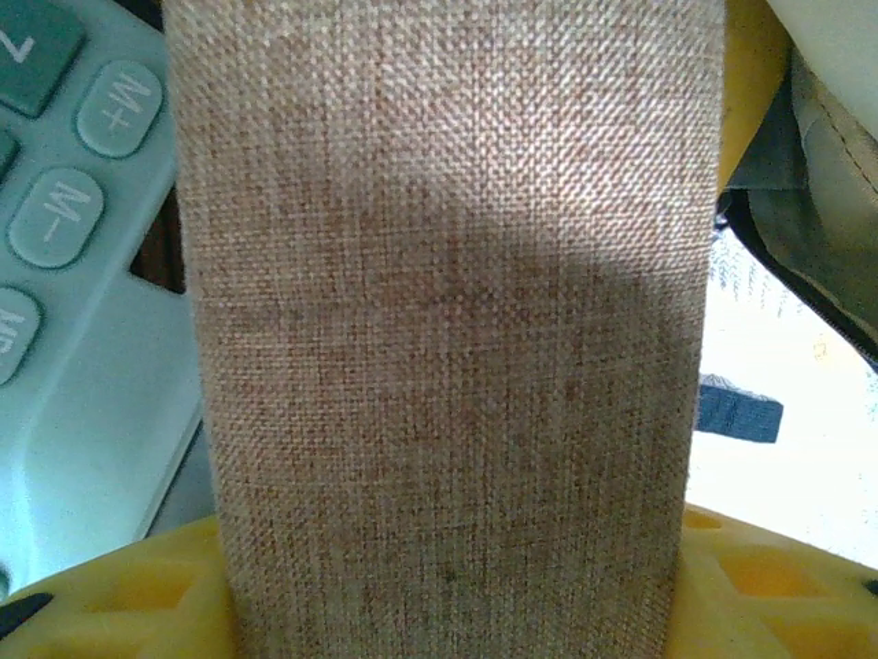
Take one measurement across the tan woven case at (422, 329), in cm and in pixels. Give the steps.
Actual size ≈ 5.9 cm
Edges: (198, 329), (701, 329)
Apparent size = 701 − 198 = 503 px
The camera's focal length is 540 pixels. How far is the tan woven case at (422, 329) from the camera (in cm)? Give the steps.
Distance from the camera = focal length × actual size / apparent size = 540 × 5.9 / 503 = 6.3 cm
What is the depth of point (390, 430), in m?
0.06
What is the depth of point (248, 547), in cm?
6.2
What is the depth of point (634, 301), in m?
0.06
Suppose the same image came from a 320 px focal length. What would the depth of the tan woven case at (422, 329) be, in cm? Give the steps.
Distance from the camera = focal length × actual size / apparent size = 320 × 5.9 / 503 = 3.8 cm
